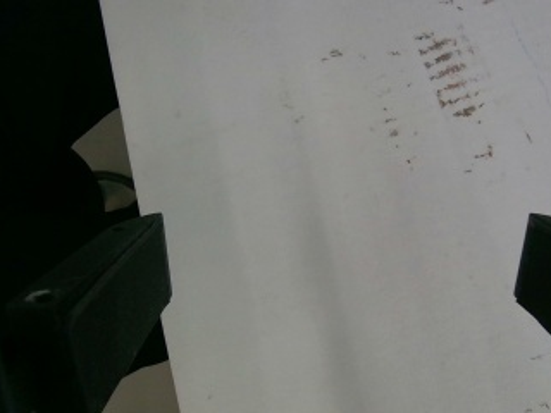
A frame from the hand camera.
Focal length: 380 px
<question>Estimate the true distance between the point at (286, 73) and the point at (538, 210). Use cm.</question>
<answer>20.0 centimeters</answer>
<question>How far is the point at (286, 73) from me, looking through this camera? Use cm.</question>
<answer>27.5 centimeters</answer>
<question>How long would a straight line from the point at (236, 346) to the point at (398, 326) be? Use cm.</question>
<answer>10.4 centimeters</answer>
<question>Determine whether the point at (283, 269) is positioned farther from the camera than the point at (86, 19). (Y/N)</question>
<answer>N</answer>
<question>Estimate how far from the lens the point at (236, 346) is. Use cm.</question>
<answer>24.0 centimeters</answer>
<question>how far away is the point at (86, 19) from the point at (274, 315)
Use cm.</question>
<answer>42.7 centimeters</answer>
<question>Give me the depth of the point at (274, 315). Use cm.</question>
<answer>24.1 centimeters</answer>
